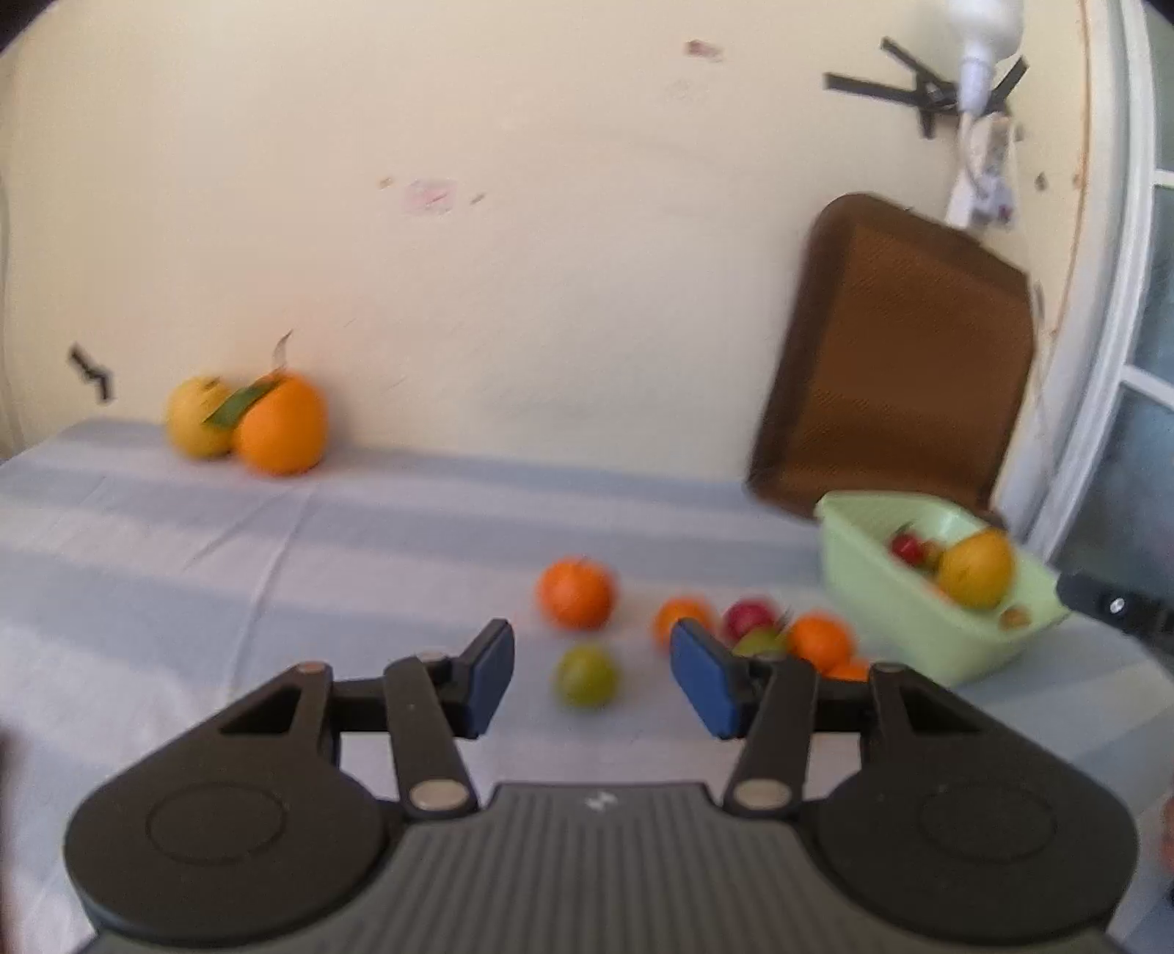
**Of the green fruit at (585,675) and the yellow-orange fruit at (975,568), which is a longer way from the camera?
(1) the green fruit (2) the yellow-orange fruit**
2

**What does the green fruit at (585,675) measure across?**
0.03 m

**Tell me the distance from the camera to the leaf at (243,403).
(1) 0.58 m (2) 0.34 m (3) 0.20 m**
2

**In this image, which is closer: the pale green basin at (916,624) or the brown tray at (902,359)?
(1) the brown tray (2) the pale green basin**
2

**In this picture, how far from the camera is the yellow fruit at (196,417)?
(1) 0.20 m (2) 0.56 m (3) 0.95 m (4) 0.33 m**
4

